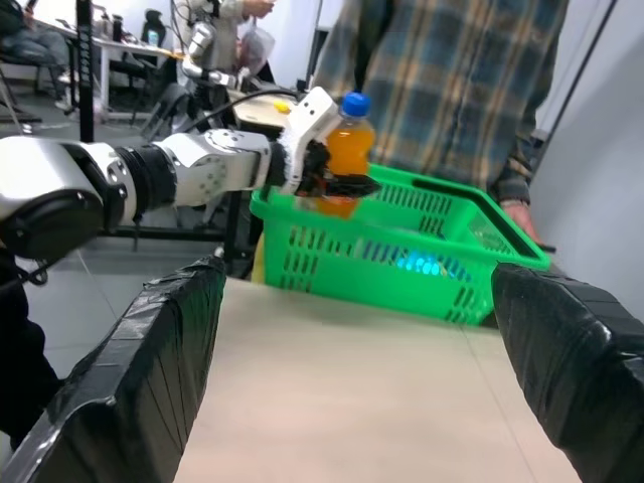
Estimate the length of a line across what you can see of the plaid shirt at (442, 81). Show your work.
Real size ≈ 44.4 cm
Edge pixels: (320, 58), (541, 101)
Apparent size = √((541 - 320)² + (101 - 58)²) = 225 px
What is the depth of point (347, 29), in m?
0.695
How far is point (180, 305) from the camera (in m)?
0.072
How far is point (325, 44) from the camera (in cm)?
72.4
